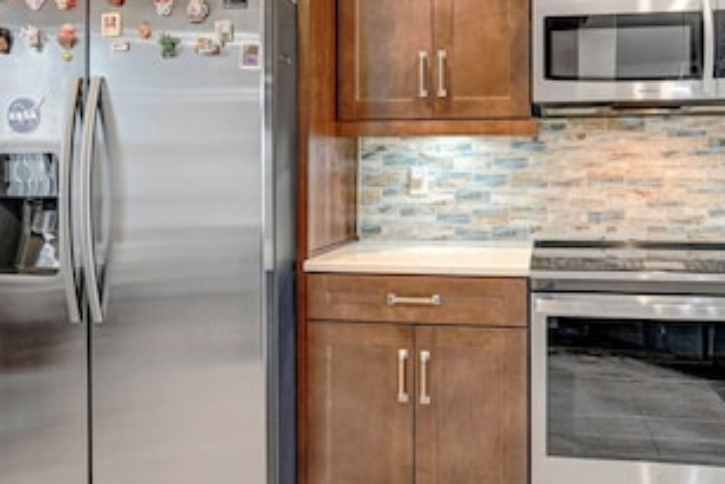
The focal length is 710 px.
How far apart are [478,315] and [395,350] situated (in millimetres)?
302

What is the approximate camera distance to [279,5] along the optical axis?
227cm

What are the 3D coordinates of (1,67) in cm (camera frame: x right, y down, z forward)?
(-112, -56, 232)

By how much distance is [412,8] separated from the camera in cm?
257

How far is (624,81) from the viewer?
7.49ft

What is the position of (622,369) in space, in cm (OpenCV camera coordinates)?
(81, 39, 219)

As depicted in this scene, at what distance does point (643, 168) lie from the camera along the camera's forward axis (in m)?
2.72

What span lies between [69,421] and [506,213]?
1714mm

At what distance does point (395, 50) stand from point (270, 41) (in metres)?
0.61

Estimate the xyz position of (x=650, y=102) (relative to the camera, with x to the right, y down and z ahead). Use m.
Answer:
(0.99, -0.48, 2.32)

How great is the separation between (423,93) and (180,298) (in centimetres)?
111

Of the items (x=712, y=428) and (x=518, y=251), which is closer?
(x=712, y=428)

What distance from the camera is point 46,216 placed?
243 centimetres

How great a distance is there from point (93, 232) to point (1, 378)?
1.93 ft

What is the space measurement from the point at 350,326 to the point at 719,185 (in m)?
1.53

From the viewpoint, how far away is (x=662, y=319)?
2.13m

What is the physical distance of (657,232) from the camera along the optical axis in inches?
107

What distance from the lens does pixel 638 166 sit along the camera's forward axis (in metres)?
2.72

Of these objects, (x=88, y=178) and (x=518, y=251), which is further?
(x=518, y=251)

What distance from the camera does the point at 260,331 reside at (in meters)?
2.23

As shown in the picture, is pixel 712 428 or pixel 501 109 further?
pixel 501 109
